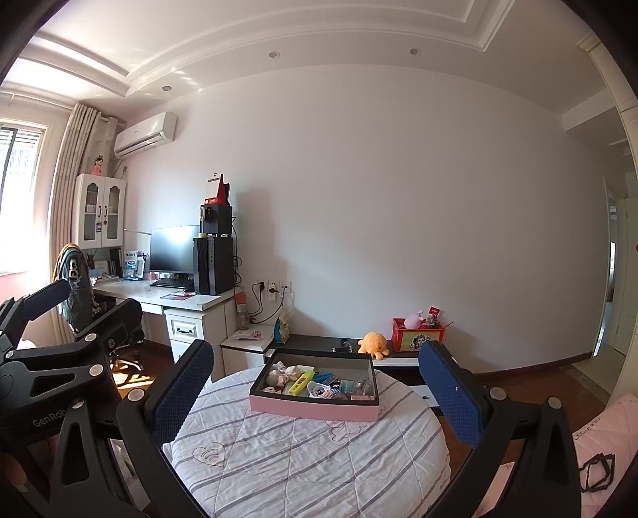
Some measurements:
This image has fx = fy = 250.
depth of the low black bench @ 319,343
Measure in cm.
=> 160.9 cm
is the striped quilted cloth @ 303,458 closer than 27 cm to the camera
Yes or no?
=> No
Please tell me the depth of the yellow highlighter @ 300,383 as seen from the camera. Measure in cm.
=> 53.2 cm
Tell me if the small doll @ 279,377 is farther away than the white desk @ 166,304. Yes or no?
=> No
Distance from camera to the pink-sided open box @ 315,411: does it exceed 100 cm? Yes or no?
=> No
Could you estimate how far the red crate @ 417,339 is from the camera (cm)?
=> 142.9 cm
